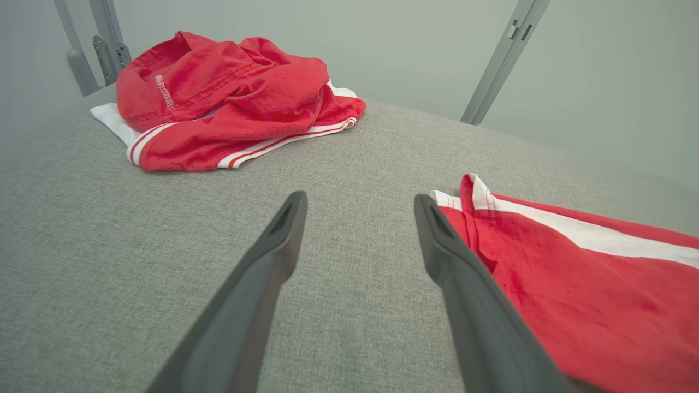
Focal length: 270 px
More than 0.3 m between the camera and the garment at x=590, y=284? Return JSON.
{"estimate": false}
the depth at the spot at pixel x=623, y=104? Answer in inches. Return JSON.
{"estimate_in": 25.1}
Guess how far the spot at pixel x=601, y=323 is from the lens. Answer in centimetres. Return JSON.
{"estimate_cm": 16.1}
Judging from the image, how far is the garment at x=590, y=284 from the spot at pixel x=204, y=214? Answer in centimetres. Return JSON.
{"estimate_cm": 27.7}
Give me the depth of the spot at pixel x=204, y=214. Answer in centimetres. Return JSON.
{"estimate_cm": 19.1}
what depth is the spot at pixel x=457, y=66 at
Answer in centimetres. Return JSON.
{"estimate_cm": 63.0}
